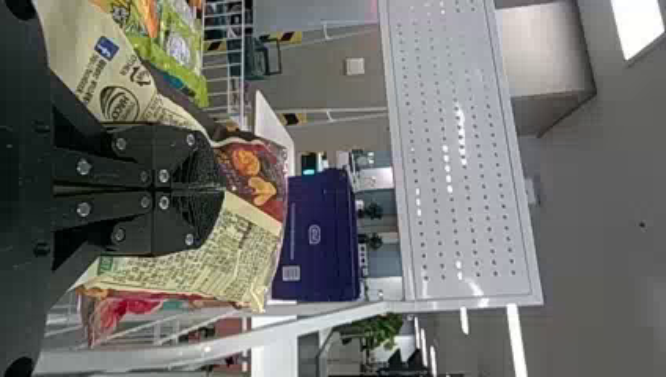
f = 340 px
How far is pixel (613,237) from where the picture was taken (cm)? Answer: 207.8 centimetres
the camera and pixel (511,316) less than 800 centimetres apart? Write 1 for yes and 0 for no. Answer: 1
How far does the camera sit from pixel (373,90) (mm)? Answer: 2372 millimetres
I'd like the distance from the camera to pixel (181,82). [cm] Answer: 50.2 centimetres
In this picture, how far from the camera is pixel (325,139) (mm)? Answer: 2879 millimetres
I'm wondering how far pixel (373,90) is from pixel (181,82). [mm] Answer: 1998 millimetres
